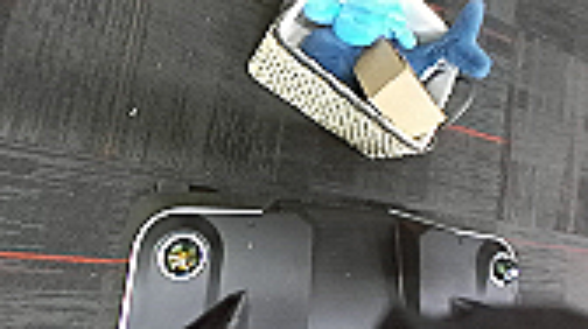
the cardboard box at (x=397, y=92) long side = 21.3 centimeters
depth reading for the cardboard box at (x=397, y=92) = 56.8 centimeters
